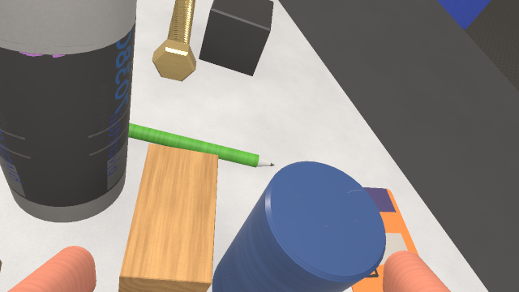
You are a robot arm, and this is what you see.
**Question:** How far away along the pointing direction is the block at (237, 33) from the gripper fingertips? Use a full sentence.
**Answer:** Ignoring sideways offset, the block at (237, 33) is ahead of the fingertips along the gripper's axis by 150mm.

**Question:** Is the target, the bolt at (176, 53), left or right of where the fingers are? Use a full sentence.
**Answer:** To reach the bolt at (176, 53), the hand has to go left.

**Question:** Need the left-right offset of the bottle at (66, 104) wrt the fingertips. Use a full sentence.
**Answer:** With respect to the gripper tips, the lateral displacement of the bottle at (66, 104) is 52mm left.

**Question:** pointing at the block at (172, 223): required horizontal and vertical move
Use a full sentence.
**Answer:** Aiming the tool tip at the block at (172, 223) without moving forward requires 27mm left and 7mm up.

**Question:** How far away is pixel (151, 106) from the hand's fingertips? Tell me briefly.
**Answer:** Measured from the fingertips, pixel (151, 106) is 140mm away.

**Question:** Which way, up or down in its own camera frame, should the end effector shift to point directly at the block at (237, 33)? Use a full sentence.
**Answer:** In this camera frame, the fingers aim at the block at (237, 33) once they move up.

**Question:** Does the direction the gripper faces take it within 30mm of the pen at (195, 145)? Reply YES or NO.
**Answer:** NO

